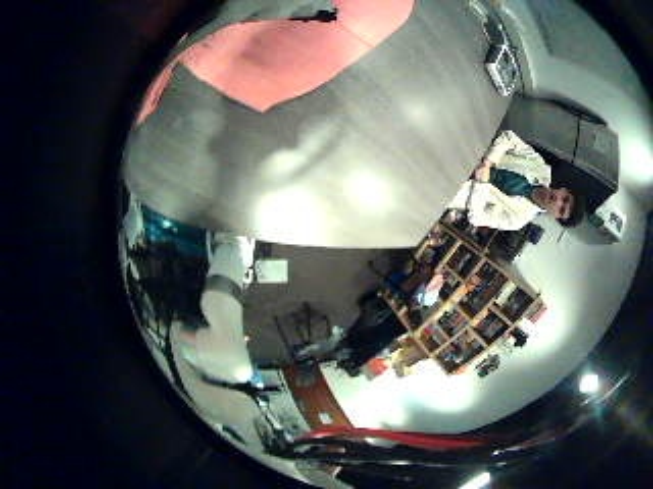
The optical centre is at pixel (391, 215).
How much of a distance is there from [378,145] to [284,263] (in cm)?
135.8

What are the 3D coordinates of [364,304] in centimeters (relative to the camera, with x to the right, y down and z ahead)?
(-38.3, 124.6, 193.1)

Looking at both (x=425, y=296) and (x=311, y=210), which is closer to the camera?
(x=311, y=210)

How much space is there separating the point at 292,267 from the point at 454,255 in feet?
6.211

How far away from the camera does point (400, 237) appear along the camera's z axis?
49.4 cm

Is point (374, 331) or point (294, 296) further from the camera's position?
point (374, 331)

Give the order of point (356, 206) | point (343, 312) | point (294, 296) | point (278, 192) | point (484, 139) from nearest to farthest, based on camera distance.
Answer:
point (278, 192), point (356, 206), point (484, 139), point (294, 296), point (343, 312)

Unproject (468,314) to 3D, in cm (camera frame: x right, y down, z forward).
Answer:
(91.5, 119.2, 150.7)

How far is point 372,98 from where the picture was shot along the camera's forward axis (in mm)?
240

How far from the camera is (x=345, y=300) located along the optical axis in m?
1.873

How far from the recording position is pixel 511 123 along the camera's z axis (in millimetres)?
1505

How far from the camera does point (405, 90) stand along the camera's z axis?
0.261m

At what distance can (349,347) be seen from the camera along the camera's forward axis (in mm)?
2065

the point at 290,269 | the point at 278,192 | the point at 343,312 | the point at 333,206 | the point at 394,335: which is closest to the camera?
the point at 278,192

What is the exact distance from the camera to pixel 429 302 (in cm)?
139.8

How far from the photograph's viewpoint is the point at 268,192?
8.74 inches

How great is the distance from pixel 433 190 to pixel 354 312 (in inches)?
97.55

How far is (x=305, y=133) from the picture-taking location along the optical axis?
21.3 centimetres

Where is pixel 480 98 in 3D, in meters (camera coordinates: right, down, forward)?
(0.294, -0.386, 0.380)

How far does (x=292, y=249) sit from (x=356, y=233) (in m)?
1.090

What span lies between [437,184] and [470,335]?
6.568 ft

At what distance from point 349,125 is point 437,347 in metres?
2.667

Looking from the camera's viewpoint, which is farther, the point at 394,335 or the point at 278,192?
the point at 394,335
